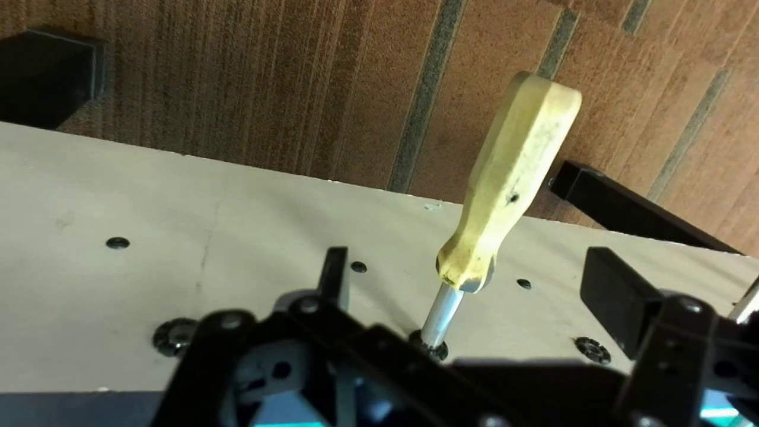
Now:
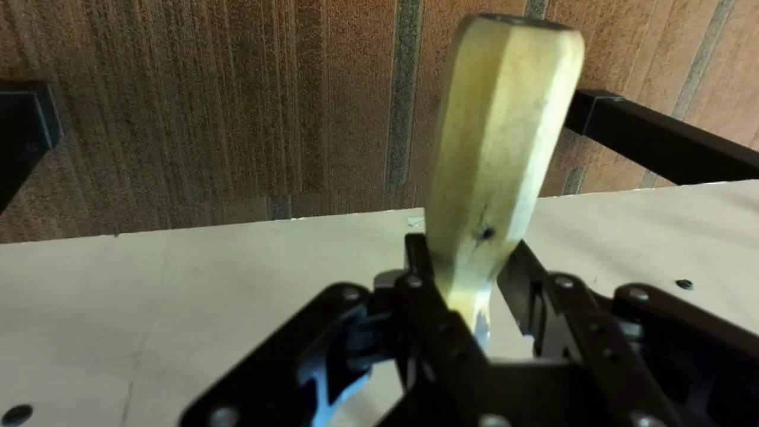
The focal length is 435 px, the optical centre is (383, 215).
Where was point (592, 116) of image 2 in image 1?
[576, 184]
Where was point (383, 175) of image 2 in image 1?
hidden
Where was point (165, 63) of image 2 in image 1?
[215, 50]
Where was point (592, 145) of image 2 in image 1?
[571, 212]
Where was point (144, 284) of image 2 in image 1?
[210, 190]
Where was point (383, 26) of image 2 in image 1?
[412, 65]
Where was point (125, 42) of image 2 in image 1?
[185, 24]
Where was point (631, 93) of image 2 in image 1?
[611, 174]
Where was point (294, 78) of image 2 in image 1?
[324, 91]
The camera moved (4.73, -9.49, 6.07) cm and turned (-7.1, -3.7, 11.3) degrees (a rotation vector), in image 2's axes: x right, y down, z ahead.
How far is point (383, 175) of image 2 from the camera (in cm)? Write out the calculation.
Same point in image 1: hidden, so can't triangulate
Depth ≈ 109.9 cm
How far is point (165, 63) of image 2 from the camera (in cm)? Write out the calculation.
Same point in image 1: (215, 50)
Lens distortion: small
Corrected for the turn = (215, 50) rotated by (7.1, 3.7, -11.3) degrees = (204, 26)
Disparity in x = 204 - 165 = 39 px
Pixels from centre = 204 - 383 = -179 px
Depth = (focal length × move right - pixels from centre × move ahead) / disparity = (435 × 4.73 - (-179) × 6.07) / 39 = (2057.55 - (-1086.53)) / 39 = 3144.08 / 39 = 80.6 cm
